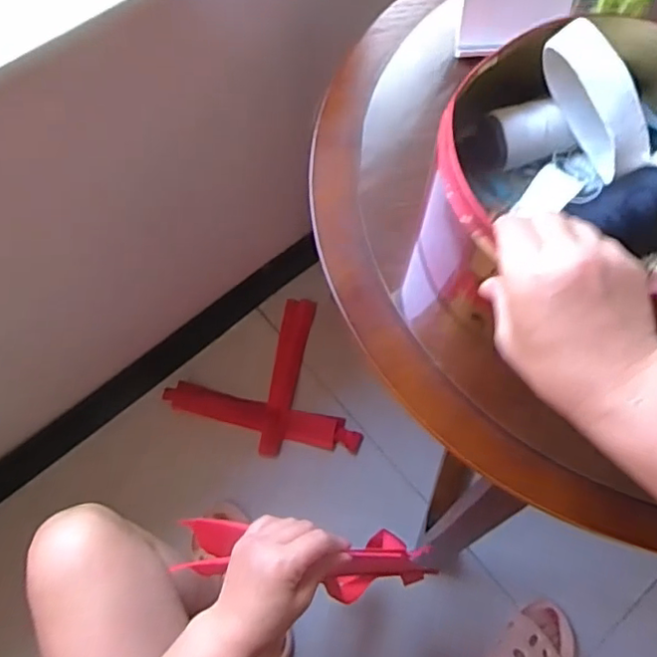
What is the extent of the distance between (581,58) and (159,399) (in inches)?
32.16

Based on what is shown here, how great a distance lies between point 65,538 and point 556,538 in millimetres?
739

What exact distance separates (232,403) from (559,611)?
60.7 cm

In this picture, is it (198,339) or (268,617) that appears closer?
(268,617)

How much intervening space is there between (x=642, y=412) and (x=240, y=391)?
81.3 cm

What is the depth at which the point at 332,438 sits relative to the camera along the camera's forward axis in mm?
987

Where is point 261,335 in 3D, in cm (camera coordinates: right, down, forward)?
(-12.0, 1.3, 106.4)

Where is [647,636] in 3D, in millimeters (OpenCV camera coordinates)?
(478, 461, 891)

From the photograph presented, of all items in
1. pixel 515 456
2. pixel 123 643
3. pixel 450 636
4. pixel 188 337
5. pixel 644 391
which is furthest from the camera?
pixel 188 337

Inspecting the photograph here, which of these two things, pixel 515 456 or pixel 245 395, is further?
pixel 245 395

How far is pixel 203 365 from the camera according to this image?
3.416 feet

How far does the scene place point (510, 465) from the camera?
41.5 cm

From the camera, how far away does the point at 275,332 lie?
3.511ft

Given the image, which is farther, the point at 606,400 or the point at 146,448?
the point at 146,448

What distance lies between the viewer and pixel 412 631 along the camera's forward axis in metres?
0.914

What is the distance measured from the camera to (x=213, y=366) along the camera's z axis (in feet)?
3.419

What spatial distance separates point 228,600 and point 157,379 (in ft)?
2.043

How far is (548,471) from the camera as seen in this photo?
1.353ft

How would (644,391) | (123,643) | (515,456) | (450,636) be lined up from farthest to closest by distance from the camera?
(450,636) > (123,643) > (515,456) > (644,391)

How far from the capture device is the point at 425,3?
56.3 centimetres

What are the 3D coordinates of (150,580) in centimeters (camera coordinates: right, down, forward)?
(-17.0, 24.1, 56.9)

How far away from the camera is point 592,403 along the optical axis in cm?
28.3

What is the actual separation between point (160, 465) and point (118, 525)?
1.350ft
